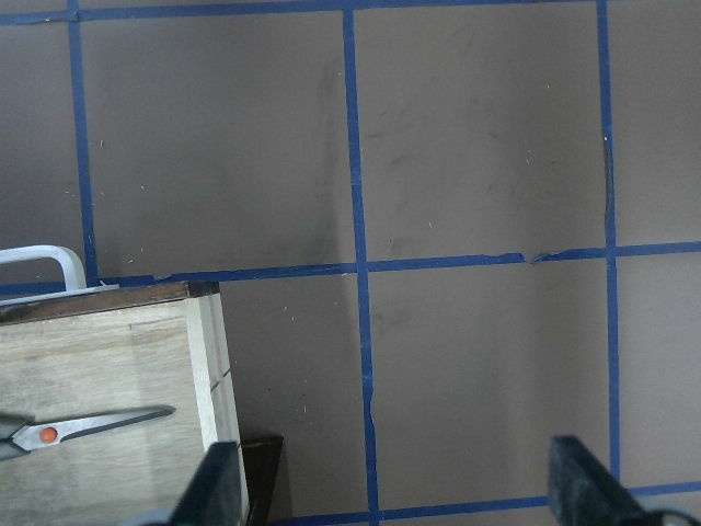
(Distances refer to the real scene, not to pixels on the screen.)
**How far would I have to move to get from point (x=214, y=47) to point (x=496, y=302) in a straight line? Answer in a sentence.**
The 3D distance between point (x=214, y=47) and point (x=496, y=302) comes to 0.344m.

**Depth of point (x=494, y=86) from the viewer? Answer in a sentence.**
Point (x=494, y=86) sits 0.464m from the camera.

**Point (x=515, y=21) — depth? Answer in a sentence.**
Measured from the camera, point (x=515, y=21) is 0.461m away.

**What's the depth to point (x=596, y=38)? Answer in a sentence.**
The camera sees point (x=596, y=38) at a depth of 0.466m.

**i need the depth for point (x=352, y=109)
Answer in a sentence.**
The range from the camera to point (x=352, y=109) is 0.458m.

**If I drew a straight line from point (x=352, y=109) to point (x=218, y=38), how long would it be? Answer in a sentence.**
A string stretched from point (x=352, y=109) to point (x=218, y=38) would measure 0.132m.

**Tell me the distance from the viewpoint to point (x=214, y=47). Answer in a sentence.**
The depth of point (x=214, y=47) is 0.449m.

**At what distance from the camera does point (x=218, y=38) appear? Answer in a sentence.**
From the lens, point (x=218, y=38) is about 0.448m away.

